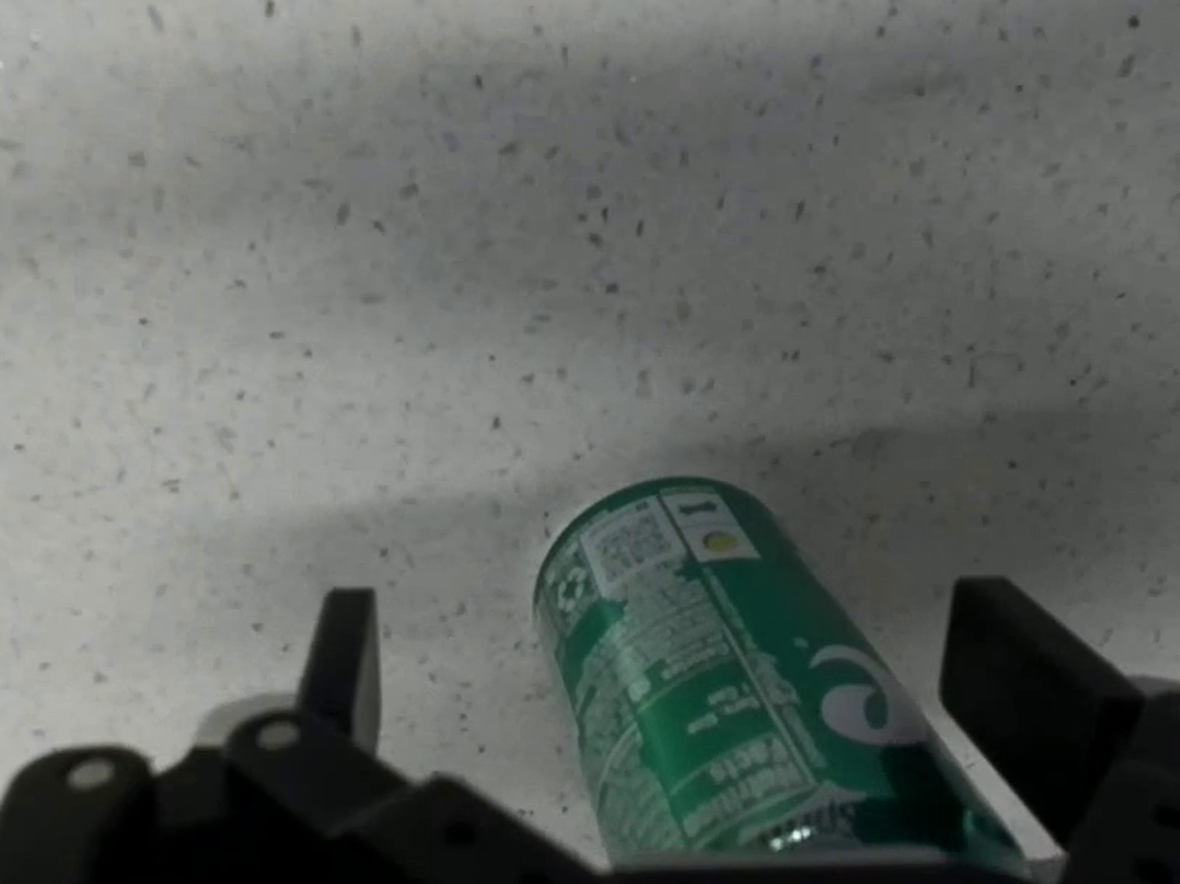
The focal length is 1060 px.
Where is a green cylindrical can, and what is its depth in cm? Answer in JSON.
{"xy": [758, 745], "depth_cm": 15.5}
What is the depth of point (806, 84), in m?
0.185
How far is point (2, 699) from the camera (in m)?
0.228
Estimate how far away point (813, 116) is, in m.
0.188
